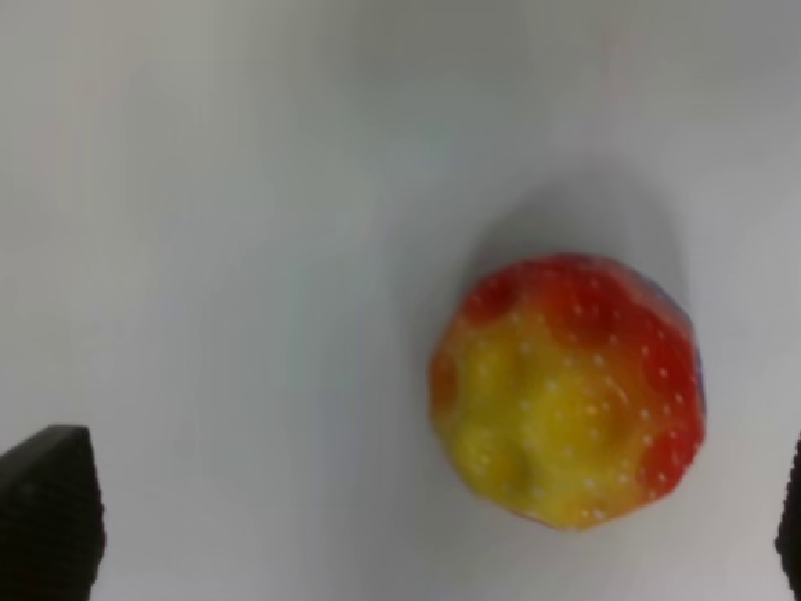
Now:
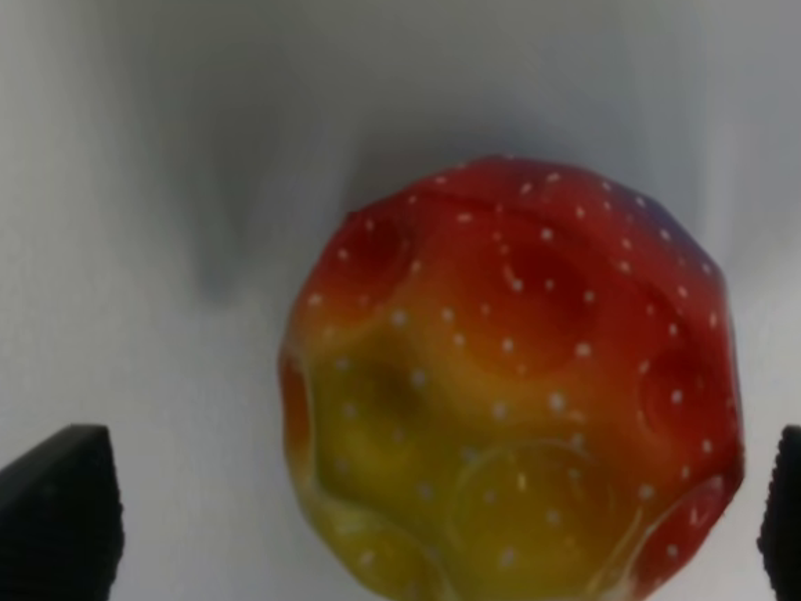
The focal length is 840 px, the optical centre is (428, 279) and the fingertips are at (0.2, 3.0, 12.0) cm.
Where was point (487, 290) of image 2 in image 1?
[562, 308]
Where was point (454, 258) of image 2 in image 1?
[544, 291]
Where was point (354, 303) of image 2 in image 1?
[485, 318]
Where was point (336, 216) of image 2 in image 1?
[462, 284]
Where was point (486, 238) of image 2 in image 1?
[561, 283]
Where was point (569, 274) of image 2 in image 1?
[605, 302]
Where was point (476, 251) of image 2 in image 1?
[556, 289]
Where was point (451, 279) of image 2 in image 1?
[542, 301]
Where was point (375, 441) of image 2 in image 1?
[497, 383]
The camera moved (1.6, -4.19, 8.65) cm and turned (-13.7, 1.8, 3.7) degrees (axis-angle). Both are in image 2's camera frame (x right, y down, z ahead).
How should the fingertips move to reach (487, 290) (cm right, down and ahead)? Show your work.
Match in image 1: (562, 308)
Lens distortion: small
Corrected for the turn = (562, 308) rotated by (13.7, -1.8, -3.7) degrees = (533, 97)
Disparity in y = 97 - 290 = -193 px
Pixels from centre = 97 - 279 = -182 px
Depth = (focal length * move down - pixels from centre * move ahead) / disparity = (840 * (-4.19) - (-182) * 8.65) / (-193) = (-3519.6 - (-1574.3)) / (-193) = -1945.3 / (-193) = 10.1 cm
Right of the camera = (x - centre x) * depth / focal length = (487 - 428) * 10.1 / 840 = 0.7 cm
Down from the camera = (y - centre y) * depth / focal length = (290 - 279) * 10.1 / 840 = 0.1 cm
From the fingertips = (right, down, depth) - fingertips = (0.7, 0.1, 10.1) - (0.2, 3.0, 12.0) = (0.5, -2.9, -1.9) cm
If I closed now, would that point be between the fingertips? no
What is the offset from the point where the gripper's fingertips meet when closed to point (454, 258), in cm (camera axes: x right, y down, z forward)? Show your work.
Match in image 1: (544, 291)
Lens distortion: small
Corrected for the turn = (544, 291) rotated by (13.7, -1.8, -3.7) degrees = (514, 80)
Disparity in y = 80 - 258 = -178 px
Pixels from centre = 80 - 279 = -199 px
Depth = (focal length * move down - pixels from centre * move ahead) / disparity = (840 * (-4.19) - (-199) * 8.65) / (-178) = (-3519.6 - (-1721.35)) / (-178) = -1798.25 / (-178) = 10.1 cm
Right of the camera = (x - centre x) * depth / focal length = (454 - 428) * 10.1 / 840 = 0.3 cm
Down from the camera = (y - centre y) * depth / focal length = (258 - 279) * 10.1 / 840 = -0.3 cm
From the fingertips = (right, down, depth) - fingertips = (0.3, -0.3, 10.1) - (0.2, 3.0, 12.0) = (0.1, -3.3, -1.9) cm
If I closed now, would that point be between the fingertips? no
